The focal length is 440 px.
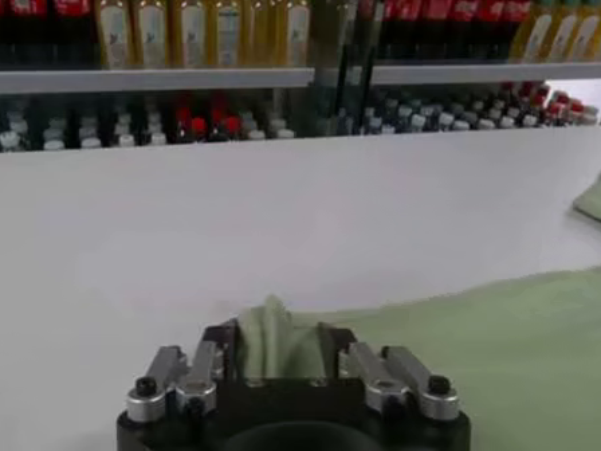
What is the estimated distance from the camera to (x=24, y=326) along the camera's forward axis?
0.741ft

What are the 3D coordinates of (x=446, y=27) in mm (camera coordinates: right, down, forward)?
(326, -449, 1050)

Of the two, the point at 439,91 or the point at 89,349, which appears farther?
the point at 439,91

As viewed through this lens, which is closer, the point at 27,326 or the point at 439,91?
the point at 27,326

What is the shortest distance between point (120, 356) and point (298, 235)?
155 millimetres

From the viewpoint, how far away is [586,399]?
243 mm

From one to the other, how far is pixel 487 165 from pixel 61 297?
40.9 centimetres

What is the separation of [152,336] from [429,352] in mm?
155

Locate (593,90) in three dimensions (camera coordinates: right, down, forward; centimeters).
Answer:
(110.2, -51.0, 180.8)

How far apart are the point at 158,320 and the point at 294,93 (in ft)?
2.987

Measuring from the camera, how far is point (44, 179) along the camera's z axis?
346 millimetres

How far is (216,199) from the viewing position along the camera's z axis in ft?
1.162

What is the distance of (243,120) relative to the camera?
1.060 metres

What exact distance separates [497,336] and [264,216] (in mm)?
175

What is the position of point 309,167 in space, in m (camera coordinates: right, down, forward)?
(0.007, -0.054, 0.419)

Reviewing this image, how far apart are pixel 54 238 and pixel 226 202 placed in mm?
130

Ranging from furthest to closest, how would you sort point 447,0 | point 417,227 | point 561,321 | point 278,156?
point 447,0, point 278,156, point 417,227, point 561,321

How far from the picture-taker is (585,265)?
347mm

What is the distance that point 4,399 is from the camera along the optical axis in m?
0.192

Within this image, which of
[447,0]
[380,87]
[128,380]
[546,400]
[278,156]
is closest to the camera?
[128,380]

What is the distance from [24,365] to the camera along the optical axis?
20.7 centimetres

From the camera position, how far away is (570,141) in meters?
0.553

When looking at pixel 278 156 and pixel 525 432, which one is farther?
pixel 278 156
